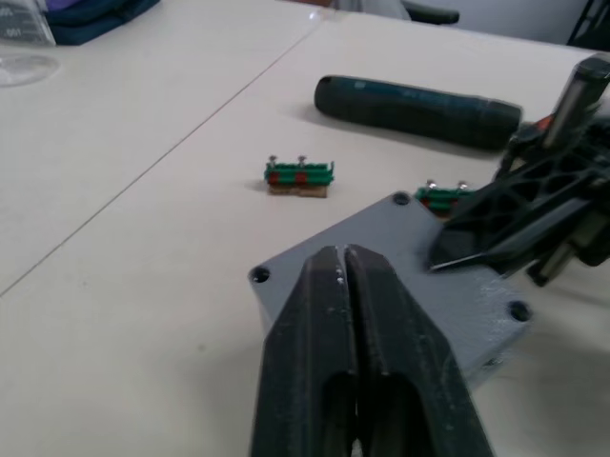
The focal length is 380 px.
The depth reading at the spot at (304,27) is fifty-three centimetres.
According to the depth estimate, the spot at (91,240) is twenty-three centimetres from the camera.
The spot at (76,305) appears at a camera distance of twenty centimetres.
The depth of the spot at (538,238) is fourteen centimetres.
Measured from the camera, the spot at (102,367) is eighteen centimetres away.
